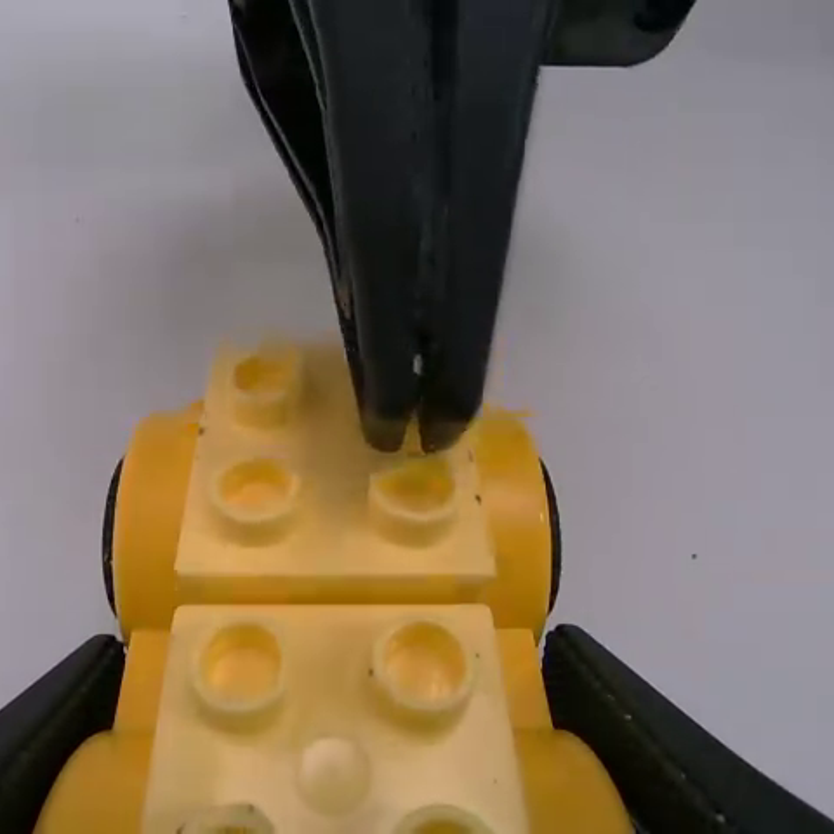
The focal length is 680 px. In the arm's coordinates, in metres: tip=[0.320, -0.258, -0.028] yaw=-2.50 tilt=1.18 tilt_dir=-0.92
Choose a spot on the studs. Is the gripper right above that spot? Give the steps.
Studs: pixel (254, 496)
Going straight down, the gripper lands at: (334, 669)
Gap right in the image ≈ -0.007 m
Gap up in the image ≈ 0.007 m
Image right, in the arm's axes = (cos(yaw), sin(yaw)) = (cos(-2.50), sin(-2.50)) = (-0.801, -0.598)
Image up, in the arm's axes = (-sin(yaw), cos(yaw)) = (0.598, -0.801)
Move = gap right × image right + gap up × image up = -0.007 × (-0.801, -0.598) + 0.007 × (0.598, -0.801) = (0.010, -0.001) m
Goal = tip + move = (0.320, -0.258) + (0.010, -0.001) = (0.330, -0.259) m
Distance to move = √(0.010² + (-0.001)²) = 0.010 m
Lined up (within 0.02 m)? 0.010 < 0.02, so yes
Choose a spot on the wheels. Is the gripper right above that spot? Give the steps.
Wheels: pixel (555, 530)
Going straight down, the gripper lands at: (334, 669)
Gap right in the image ≈ 0.030 m
Gap up in the image ≈ 0.010 m
Image right, in the arm's axes = (cos(yaw), sin(yaw)) = (cos(-2.50), sin(-2.50)) = (-0.801, -0.598)
Image up, in the arm's axes = (-sin(yaw), cos(yaw)) = (0.598, -0.801)
Move = gap right × image right + gap up × image up = 0.030 × (-0.801, -0.598) + 0.010 × (0.598, -0.801) = (-0.018, -0.026) m
Goal = tip + move = (0.320, -0.258) + (-0.018, -0.026) = (0.302, -0.284) m
Distance to move = √((-0.018)² + (-0.026)²) = 0.032 m
Lined up (within 0.02 m)? 0.032 ≥ 0.02, so no
